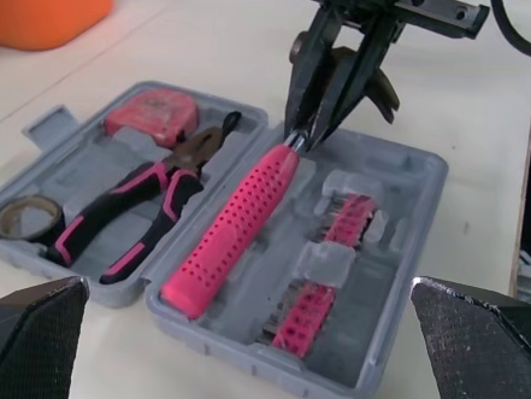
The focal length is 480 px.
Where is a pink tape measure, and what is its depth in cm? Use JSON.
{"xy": [148, 115], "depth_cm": 35.6}
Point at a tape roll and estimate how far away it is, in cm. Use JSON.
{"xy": [19, 217], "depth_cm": 29.7}
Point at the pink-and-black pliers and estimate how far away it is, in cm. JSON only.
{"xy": [136, 200], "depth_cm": 30.5}
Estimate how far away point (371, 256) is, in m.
0.266
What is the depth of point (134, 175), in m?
0.314
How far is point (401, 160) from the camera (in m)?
0.318
